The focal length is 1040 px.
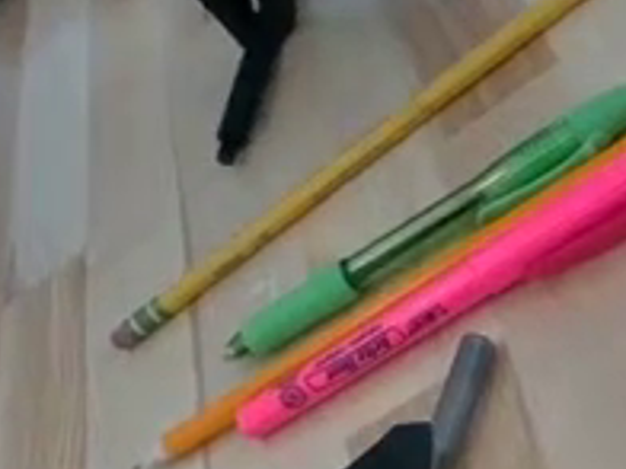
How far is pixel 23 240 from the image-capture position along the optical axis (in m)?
0.42

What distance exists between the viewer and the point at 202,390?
0.975 ft

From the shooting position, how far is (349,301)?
26.9cm

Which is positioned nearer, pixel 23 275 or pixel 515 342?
pixel 515 342

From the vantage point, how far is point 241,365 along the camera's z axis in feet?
0.95

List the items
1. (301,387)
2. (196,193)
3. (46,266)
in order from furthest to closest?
(46,266) > (196,193) > (301,387)

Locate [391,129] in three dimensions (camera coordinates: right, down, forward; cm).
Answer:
(2.4, -3.0, 30.2)

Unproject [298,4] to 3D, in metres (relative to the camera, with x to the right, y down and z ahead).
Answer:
(-0.004, -0.084, 0.390)

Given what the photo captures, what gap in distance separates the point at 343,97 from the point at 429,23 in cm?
3.6

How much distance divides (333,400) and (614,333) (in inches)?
3.02

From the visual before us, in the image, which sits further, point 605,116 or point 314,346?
point 314,346

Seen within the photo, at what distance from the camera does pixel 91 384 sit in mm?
335

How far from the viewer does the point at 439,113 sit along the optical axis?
0.30 meters

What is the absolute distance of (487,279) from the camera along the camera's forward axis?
23.8 centimetres

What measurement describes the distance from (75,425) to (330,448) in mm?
108

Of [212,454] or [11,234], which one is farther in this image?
[11,234]

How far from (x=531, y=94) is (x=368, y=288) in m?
0.07

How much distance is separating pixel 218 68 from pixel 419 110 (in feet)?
0.40

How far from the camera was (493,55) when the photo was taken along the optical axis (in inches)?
11.51

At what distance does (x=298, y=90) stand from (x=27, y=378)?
0.435 feet

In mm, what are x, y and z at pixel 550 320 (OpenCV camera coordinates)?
(54, 19, 229)

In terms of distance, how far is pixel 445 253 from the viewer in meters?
0.26

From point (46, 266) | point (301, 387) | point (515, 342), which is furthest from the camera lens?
point (46, 266)
